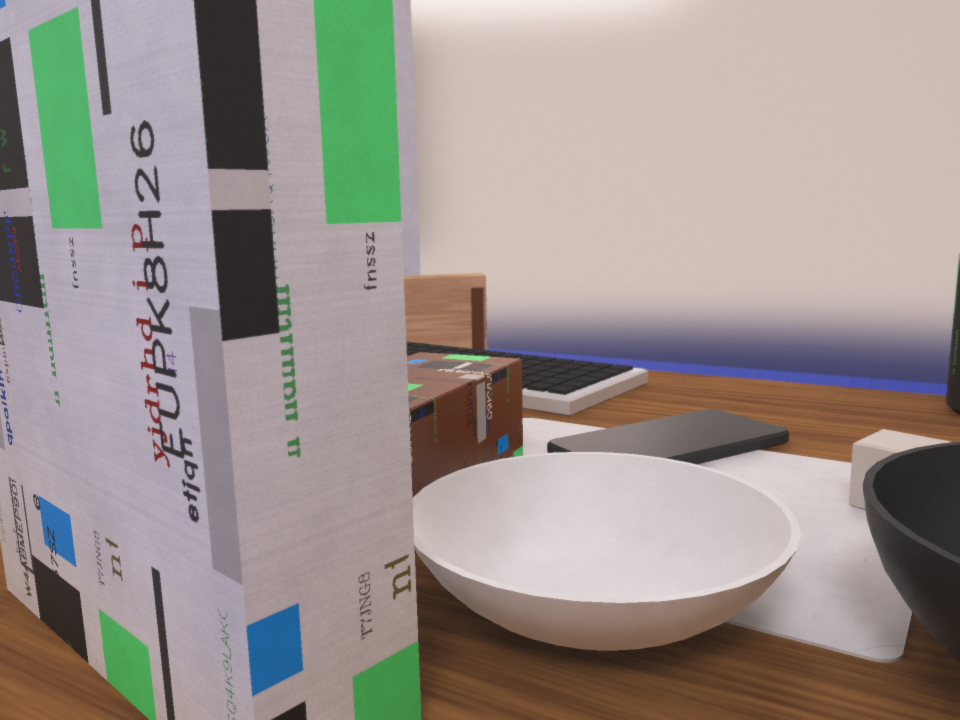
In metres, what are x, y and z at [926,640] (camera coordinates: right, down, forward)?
(0.155, 0.098, 0.274)

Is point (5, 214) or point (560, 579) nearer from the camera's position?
point (5, 214)

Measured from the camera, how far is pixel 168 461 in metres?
0.202

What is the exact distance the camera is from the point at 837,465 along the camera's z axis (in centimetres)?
45.5

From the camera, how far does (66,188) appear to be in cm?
22.0

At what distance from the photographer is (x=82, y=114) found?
206 mm

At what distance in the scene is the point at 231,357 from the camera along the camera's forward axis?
17.6 cm

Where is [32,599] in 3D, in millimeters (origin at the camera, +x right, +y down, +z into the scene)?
(-173, 92, 304)

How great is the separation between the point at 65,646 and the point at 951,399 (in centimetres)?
56.2

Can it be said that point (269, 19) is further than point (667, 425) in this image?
No

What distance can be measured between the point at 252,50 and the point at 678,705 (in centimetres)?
21.7

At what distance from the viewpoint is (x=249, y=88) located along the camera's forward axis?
6.78 inches

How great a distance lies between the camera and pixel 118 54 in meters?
0.187

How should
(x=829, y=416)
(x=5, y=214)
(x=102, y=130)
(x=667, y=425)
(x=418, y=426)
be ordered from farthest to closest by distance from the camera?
(x=829, y=416) → (x=667, y=425) → (x=418, y=426) → (x=5, y=214) → (x=102, y=130)

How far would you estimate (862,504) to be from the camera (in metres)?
0.387

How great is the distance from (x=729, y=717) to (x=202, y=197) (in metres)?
0.206

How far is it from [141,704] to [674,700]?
16.4 cm
